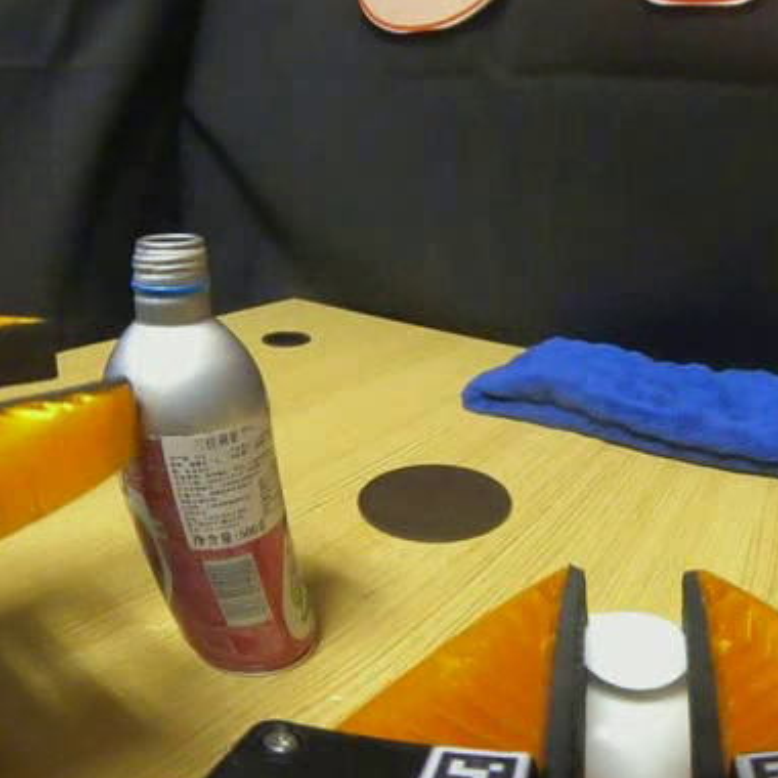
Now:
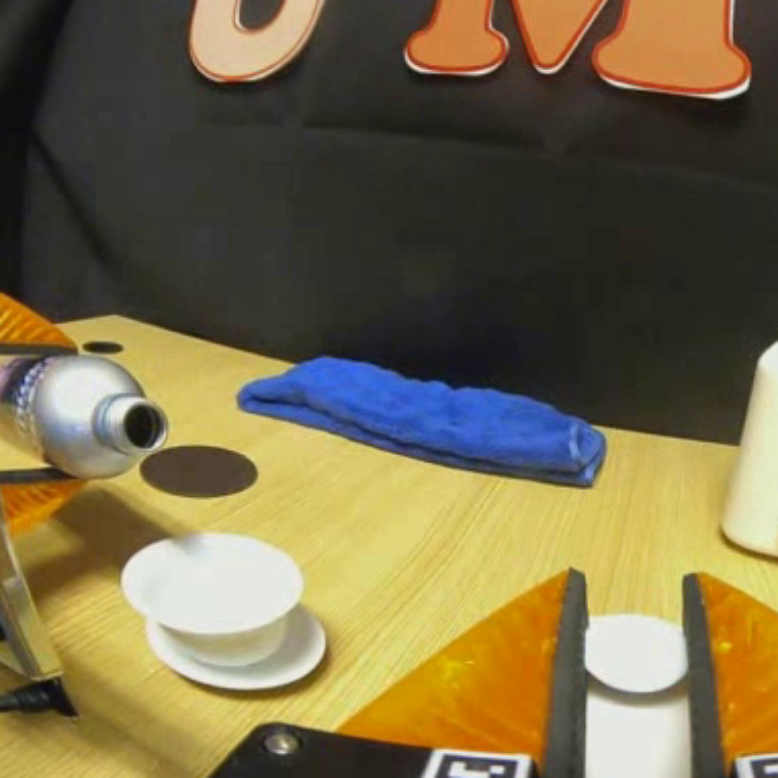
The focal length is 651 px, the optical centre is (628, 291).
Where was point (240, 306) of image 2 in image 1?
[450, 283]
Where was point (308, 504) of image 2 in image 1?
[588, 537]
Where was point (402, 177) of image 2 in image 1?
[650, 127]
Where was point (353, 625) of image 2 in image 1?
hidden
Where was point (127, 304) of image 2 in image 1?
[311, 287]
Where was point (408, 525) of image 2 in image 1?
[720, 554]
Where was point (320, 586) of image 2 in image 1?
hidden
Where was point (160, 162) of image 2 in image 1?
[338, 129]
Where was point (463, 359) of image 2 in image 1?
[732, 338]
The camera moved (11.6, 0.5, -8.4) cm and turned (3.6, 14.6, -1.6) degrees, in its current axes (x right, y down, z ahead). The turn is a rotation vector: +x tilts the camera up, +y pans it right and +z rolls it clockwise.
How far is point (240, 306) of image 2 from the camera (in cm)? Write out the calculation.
Match in image 1: (450, 283)
Lens distortion: too large to triangulate
Depth by eye ≈ 71.2 cm
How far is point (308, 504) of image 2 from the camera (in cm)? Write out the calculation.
Match in image 1: (588, 537)
Lens distortion: too large to triangulate
Depth by eye ≈ 41.2 cm
